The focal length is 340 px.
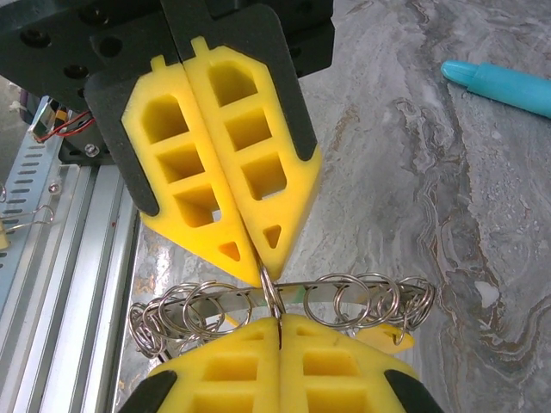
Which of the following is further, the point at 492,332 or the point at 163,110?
the point at 492,332

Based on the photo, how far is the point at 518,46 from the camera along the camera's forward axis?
0.427 metres

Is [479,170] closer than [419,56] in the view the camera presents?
Yes

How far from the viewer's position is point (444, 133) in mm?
356

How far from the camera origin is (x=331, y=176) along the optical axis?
0.330 metres

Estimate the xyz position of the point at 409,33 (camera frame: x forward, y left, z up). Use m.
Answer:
(0.441, -0.176, 0.229)

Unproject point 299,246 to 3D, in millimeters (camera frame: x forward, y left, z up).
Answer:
(294, -20, -35)

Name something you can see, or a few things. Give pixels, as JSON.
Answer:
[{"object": "yellow key", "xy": [392, 337]}, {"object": "keyring", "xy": [297, 289]}]

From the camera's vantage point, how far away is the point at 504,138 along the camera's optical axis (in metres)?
0.352

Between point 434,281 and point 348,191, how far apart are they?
0.356 feet

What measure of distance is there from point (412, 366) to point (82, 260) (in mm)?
282

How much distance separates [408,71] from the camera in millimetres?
404

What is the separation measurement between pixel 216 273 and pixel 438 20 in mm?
449

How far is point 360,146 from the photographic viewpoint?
1.142 feet

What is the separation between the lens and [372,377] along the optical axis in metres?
0.061

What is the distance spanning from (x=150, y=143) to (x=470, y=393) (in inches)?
10.75

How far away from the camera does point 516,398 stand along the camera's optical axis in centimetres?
23.6

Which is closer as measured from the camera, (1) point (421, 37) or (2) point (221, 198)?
(2) point (221, 198)
